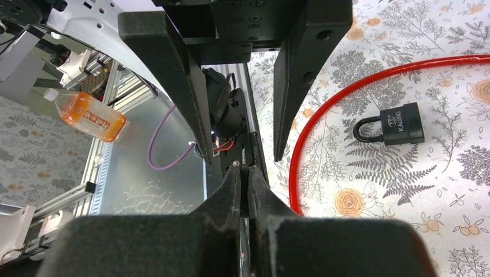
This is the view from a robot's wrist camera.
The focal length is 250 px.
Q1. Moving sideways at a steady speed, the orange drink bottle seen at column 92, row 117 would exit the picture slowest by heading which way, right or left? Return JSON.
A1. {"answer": "right"}

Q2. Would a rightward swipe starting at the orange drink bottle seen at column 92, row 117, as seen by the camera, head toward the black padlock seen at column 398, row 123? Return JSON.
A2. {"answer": "yes"}

